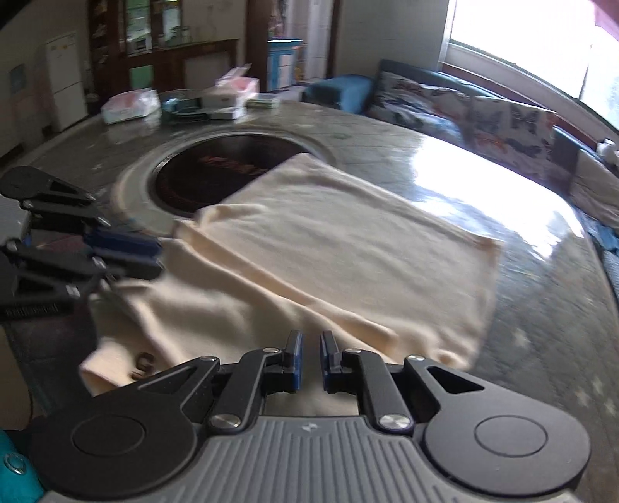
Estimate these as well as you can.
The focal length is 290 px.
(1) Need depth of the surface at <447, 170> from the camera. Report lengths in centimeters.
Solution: 41.7 centimeters
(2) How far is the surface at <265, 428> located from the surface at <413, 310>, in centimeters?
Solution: 18.7 centimeters
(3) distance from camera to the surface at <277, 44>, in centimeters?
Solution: 244.7 centimeters
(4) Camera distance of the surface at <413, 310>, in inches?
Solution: 8.5 inches
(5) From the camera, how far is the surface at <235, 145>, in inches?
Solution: 16.5 inches
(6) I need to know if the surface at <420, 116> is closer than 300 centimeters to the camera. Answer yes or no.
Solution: yes
